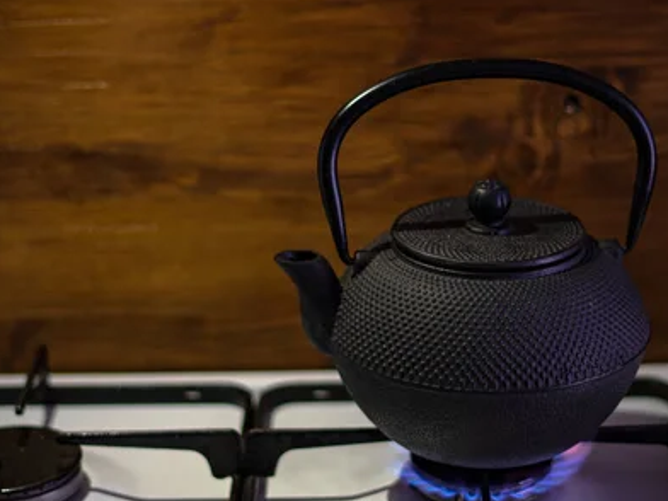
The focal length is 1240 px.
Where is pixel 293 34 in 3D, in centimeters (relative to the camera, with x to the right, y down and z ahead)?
(-3, -18, 104)

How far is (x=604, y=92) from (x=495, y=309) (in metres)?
0.18

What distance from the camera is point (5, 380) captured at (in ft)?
3.71

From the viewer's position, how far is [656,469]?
98cm

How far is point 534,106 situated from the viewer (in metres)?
1.06

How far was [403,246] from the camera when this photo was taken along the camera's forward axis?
865 millimetres

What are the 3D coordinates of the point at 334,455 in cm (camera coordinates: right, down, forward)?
(0, 17, 100)

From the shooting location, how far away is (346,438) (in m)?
0.95

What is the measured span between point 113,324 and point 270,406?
0.58ft

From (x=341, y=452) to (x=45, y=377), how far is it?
0.28m

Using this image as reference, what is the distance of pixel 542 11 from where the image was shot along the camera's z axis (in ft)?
3.41

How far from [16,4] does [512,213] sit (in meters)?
0.45

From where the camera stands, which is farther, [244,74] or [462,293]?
[244,74]

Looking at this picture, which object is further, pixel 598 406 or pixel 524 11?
pixel 524 11

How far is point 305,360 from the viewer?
1152 mm

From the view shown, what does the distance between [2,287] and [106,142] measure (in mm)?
171

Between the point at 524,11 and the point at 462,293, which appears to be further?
the point at 524,11

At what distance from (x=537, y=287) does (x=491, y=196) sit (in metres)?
0.07

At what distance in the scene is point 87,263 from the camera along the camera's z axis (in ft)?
3.66

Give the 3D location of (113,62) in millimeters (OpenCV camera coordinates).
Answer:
(-188, -160, 1051)

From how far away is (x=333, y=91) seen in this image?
1059mm
